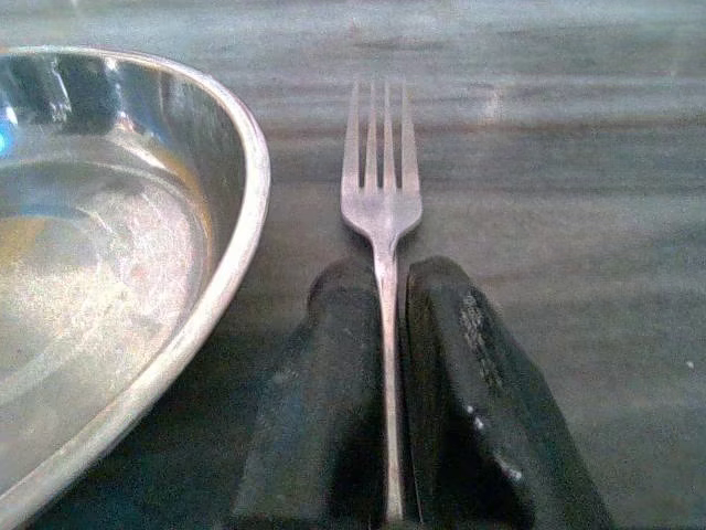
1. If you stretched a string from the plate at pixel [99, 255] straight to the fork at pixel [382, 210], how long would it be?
Roughly 8.2 cm.
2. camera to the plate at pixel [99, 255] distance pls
Roughly 12.8 cm.
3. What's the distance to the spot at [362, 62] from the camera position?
Roughly 19.3 cm.
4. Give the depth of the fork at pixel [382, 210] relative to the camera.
Roughly 12.7 cm.
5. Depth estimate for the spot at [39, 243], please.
Roughly 13.2 cm.
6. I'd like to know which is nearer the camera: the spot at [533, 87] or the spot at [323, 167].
The spot at [323, 167].
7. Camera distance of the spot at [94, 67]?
Roughly 14.3 cm.
